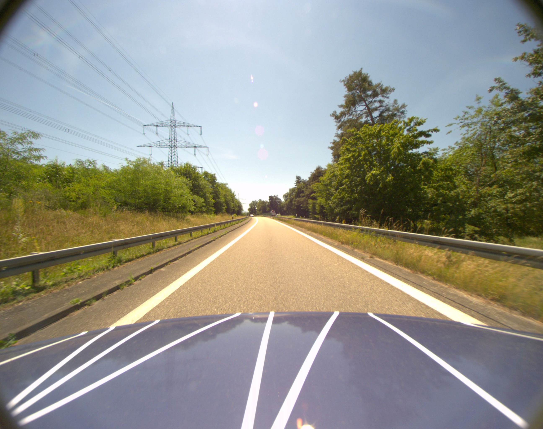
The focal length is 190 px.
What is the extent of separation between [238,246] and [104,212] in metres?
8.17

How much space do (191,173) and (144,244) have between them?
29911 mm

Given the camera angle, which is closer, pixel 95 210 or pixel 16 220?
pixel 16 220

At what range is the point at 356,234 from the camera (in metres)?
8.36

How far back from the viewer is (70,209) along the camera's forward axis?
11.3 meters

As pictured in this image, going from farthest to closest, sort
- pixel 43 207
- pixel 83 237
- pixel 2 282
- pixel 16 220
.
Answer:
pixel 43 207, pixel 83 237, pixel 16 220, pixel 2 282

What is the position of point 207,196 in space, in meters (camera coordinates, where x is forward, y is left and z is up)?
(35.87, 12.19, 3.80)

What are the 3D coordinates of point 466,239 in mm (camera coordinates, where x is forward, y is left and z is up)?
(7946, -8098, -962)

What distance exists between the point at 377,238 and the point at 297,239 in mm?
5271

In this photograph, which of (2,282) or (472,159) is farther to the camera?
(472,159)

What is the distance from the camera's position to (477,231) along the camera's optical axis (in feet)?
28.1

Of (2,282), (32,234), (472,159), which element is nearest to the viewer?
(2,282)

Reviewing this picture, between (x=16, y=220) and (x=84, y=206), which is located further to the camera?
(x=84, y=206)

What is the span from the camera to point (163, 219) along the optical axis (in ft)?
52.1

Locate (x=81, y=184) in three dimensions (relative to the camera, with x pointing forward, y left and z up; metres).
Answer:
(13.34, 13.38, 2.24)

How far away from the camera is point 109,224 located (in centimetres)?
1090

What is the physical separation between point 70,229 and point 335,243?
40.0 feet

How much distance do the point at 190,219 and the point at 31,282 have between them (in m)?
18.2

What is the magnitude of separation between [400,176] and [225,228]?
1573 centimetres

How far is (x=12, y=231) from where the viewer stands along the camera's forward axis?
6.42 metres

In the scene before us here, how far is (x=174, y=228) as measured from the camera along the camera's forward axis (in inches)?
521

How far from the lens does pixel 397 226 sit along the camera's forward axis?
1159 cm

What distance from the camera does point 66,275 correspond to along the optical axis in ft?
15.0
